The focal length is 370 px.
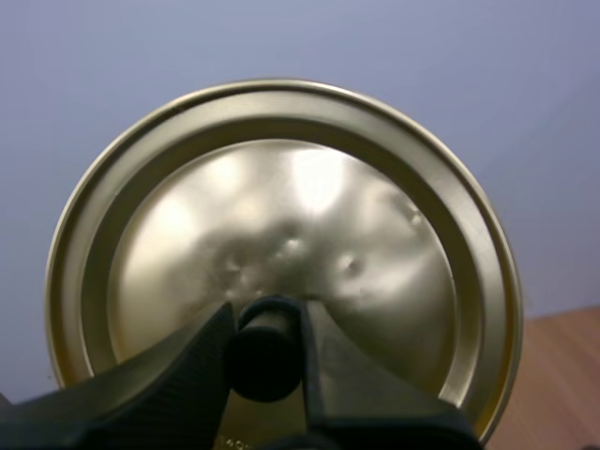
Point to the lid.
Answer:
(280, 234)

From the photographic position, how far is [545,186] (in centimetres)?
48.0

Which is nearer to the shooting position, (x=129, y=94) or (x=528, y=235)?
(x=129, y=94)

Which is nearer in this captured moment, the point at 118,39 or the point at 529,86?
the point at 118,39

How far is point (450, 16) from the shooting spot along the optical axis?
14.28 inches

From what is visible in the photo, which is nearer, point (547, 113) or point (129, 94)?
point (129, 94)

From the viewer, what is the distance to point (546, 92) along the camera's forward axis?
16.37 inches

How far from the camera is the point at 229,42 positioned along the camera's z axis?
348 mm

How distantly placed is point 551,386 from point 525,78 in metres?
0.41

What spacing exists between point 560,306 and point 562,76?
379 millimetres

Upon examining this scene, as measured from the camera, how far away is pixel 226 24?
1.116 ft

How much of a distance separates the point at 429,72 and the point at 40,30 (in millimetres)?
374

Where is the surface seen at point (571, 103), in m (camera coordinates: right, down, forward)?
(0.313, -0.143, 0.427)

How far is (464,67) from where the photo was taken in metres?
0.39

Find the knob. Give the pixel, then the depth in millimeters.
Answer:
[267, 347], 107 millimeters

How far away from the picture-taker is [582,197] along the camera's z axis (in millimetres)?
496

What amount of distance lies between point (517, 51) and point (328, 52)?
0.21m

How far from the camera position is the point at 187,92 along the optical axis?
14.32 inches

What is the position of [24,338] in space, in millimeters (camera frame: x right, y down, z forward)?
(-397, 162, 508)
